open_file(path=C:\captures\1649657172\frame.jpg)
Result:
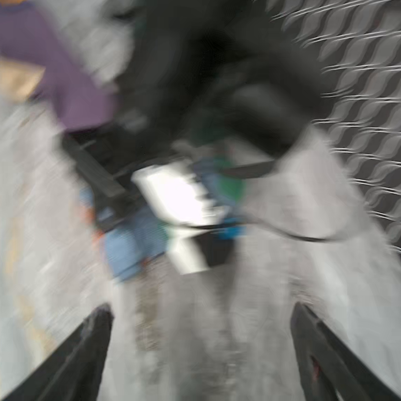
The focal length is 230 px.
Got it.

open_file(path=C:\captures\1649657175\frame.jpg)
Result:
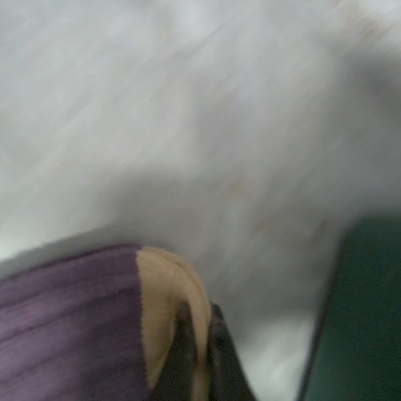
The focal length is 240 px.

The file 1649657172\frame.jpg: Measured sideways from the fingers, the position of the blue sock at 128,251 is 74 millimetres left.
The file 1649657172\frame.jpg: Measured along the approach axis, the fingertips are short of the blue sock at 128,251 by 130 millimetres.
